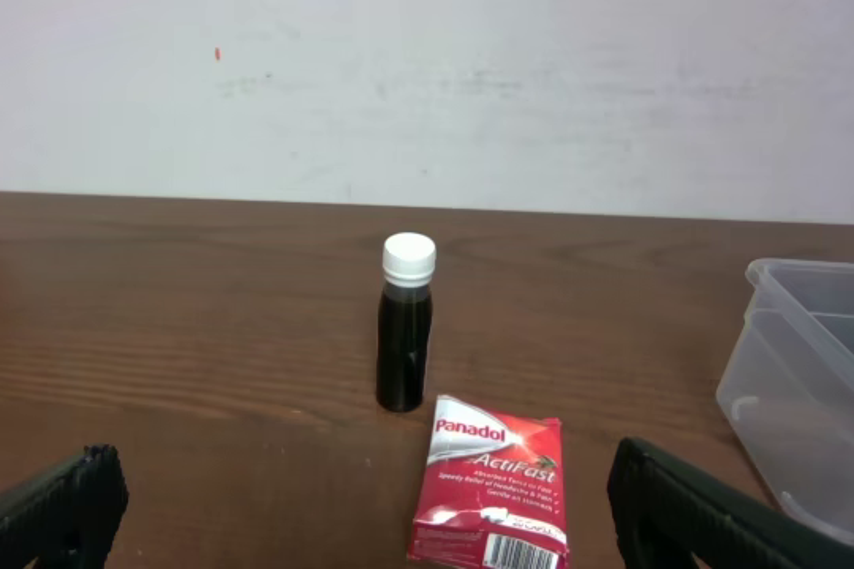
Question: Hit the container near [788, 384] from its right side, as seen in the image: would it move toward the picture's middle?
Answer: yes

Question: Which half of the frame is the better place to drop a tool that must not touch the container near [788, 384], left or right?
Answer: left

